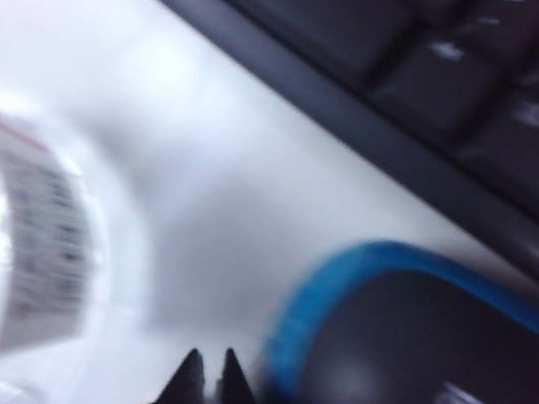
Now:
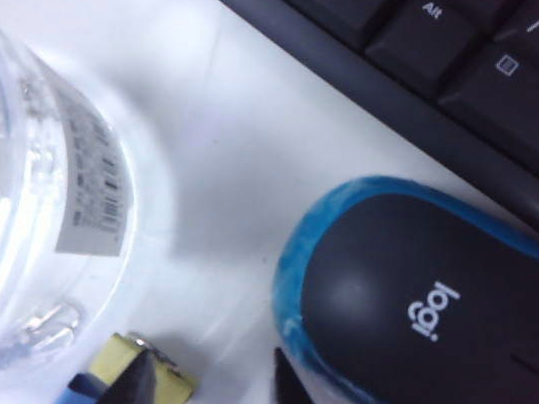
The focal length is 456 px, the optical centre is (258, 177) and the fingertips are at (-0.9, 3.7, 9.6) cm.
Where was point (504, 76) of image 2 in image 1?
[528, 126]
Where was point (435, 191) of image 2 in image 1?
[449, 262]
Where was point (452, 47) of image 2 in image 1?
[469, 93]
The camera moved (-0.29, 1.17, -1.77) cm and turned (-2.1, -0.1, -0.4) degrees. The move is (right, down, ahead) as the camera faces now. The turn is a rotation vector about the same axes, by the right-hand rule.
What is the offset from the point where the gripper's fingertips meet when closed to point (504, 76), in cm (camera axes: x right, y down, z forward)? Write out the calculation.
Match in image 1: (528, 126)
Lens distortion: small
Corrected for the turn = (528, 126) rotated by (2.1, 0.1, 0.4) degrees = (531, 111)
Parallax in y = 111 - 76 = 35 px
Pixels from centre = 111 - 177 = -66 px
Depth = (focal length * move down - pixels from centre * move ahead) / parallax = (456 * 1.17 - (-66) * (-1.77)) / 35 = (533.52 - 116.82) / 35 = 416.7 / 35 = 11.9 cm
Right of the camera = (x - centre x) * depth / focal length = (504 - 258) * 11.9 / 456 = 6.4 cm
Down from the camera = (y - centre y) * depth / focal length = (76 - 177) * 11.9 / 456 = -2.6 cm
Offset = (right, down, depth) - fingertips = (6.4, -2.6, 11.9) - (-0.9, 3.7, 9.6) = (7.3, -6.3, 2.3) cm
Between the fingers? no
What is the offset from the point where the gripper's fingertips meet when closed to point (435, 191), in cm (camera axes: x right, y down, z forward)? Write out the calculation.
Match in image 1: (449, 262)
Lens distortion: small
Corrected for the turn = (449, 262) rotated by (2.1, 0.1, 0.4) degrees = (448, 246)
Parallax in y = 246 - 191 = 55 px
Pixels from centre = 246 - 177 = 69 px
Depth = (focal length * move down - pixels from centre * move ahead) / parallax = (456 * 1.17 - 69 * (-1.77)) / 55 = (533.52 - (-122.13)) / 55 = 655.65 / 55 = 11.9 cm
Right of the camera = (x - centre x) * depth / focal length = (435 - 258) * 11.9 / 456 = 4.6 cm
Down from the camera = (y - centre y) * depth / focal length = (191 - 177) * 11.9 / 456 = 0.4 cm
Offset = (right, down, depth) - fingertips = (4.6, 0.4, 11.9) - (-0.9, 3.7, 9.6) = (5.5, -3.3, 2.3) cm
Between the fingers? no
